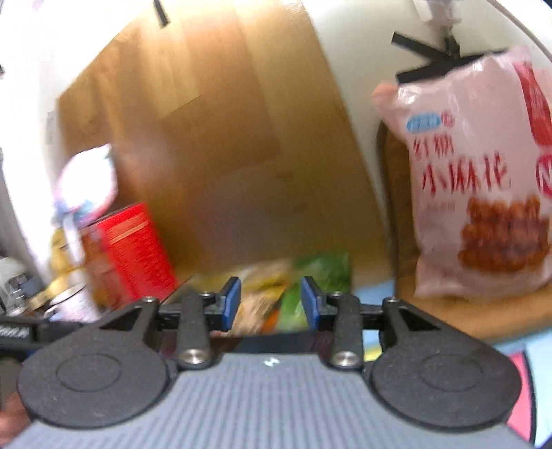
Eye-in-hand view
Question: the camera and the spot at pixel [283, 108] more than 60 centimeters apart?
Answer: No

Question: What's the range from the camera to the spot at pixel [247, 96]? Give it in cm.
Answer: 30.3

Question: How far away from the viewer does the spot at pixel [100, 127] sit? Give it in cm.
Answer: 43.2

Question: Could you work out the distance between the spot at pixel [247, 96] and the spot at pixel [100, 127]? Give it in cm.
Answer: 35.6

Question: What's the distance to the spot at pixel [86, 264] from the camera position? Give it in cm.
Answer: 42.8

